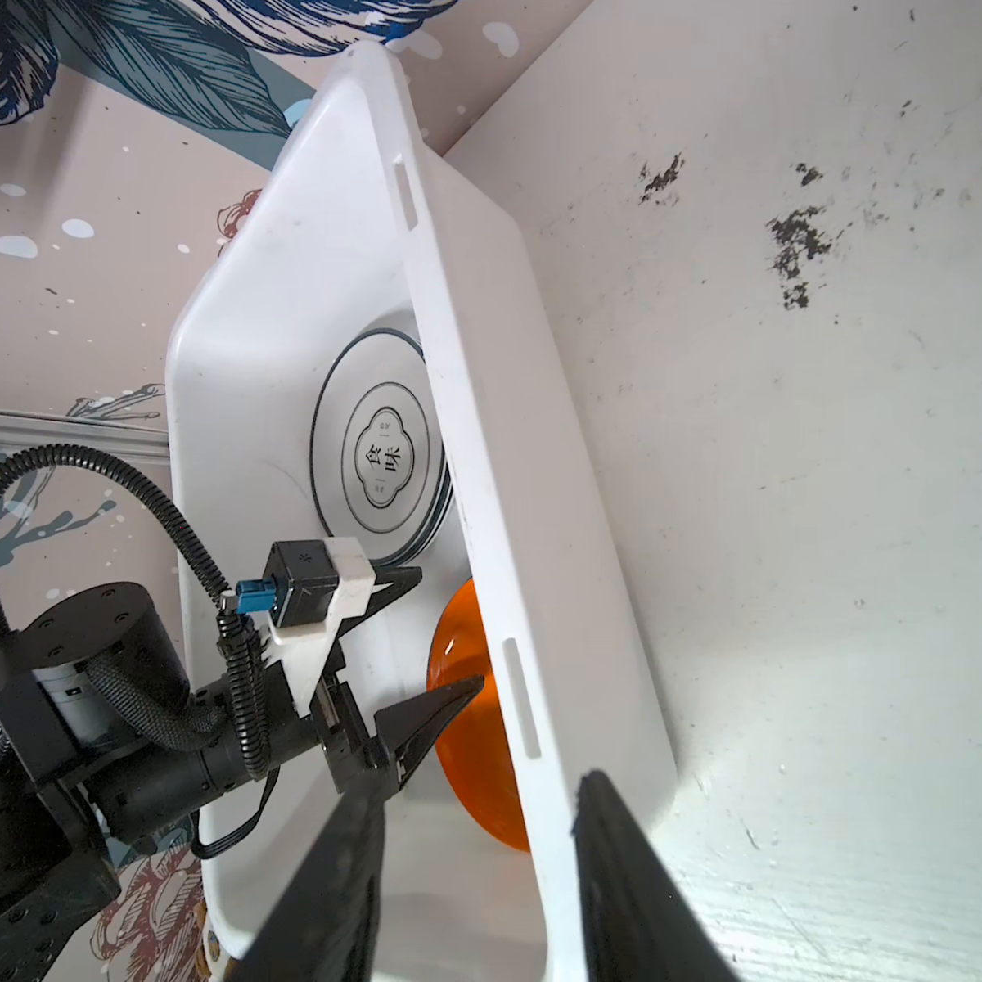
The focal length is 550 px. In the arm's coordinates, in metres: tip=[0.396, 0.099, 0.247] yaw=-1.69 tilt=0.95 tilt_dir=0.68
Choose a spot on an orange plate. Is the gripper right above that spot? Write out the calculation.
Orange plate: pixel (473, 745)
Spot straight below the gripper: (826, 647)
Offset right in the image ≈ -0.201 m
Offset up in the image ≈ -0.073 m
Image right, in the arm's axes = (cos(yaw), sin(yaw)) = (cos(-1.69), sin(-1.69)) = (-0.119, -0.993)
Image up, in the arm's axes = (-sin(yaw), cos(yaw)) = (0.993, -0.119)
Move = offset right × image right + offset up × image up = -0.201 × (-0.119, -0.993) + (-0.073) × (0.993, -0.119) = (-0.049, 0.208) m
New position = tip + move = (0.396, 0.099) + (-0.049, 0.208) = (0.347, 0.307) m
Length of the move = √((-0.049)² + 0.208²) = 0.214 m
Lined up (within 0.02 m)? 0.214 ≥ 0.02, so no
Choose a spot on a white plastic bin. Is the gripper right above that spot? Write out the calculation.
White plastic bin: pixel (375, 240)
Spot straight below the gripper: (826, 647)
Offset right in the image ≈ -0.251 m
Offset up in the image ≈ 0.259 m
Image right, in the arm's axes = (cos(yaw), sin(yaw)) = (cos(-1.69), sin(-1.69)) = (-0.119, -0.993)
Image up, in the arm's axes = (-sin(yaw), cos(yaw)) = (0.993, -0.119)
Move = offset right × image right + offset up × image up = -0.251 × (-0.119, -0.993) + 0.259 × (0.993, -0.119) = (0.287, 0.218) m
New position = tip + move = (0.396, 0.099) + (0.287, 0.218) = (0.683, 0.317) m
Length of the move = √(0.287² + 0.218²) = 0.360 m
Lined up (within 0.02 m)? 0.360 ≥ 0.02, so no
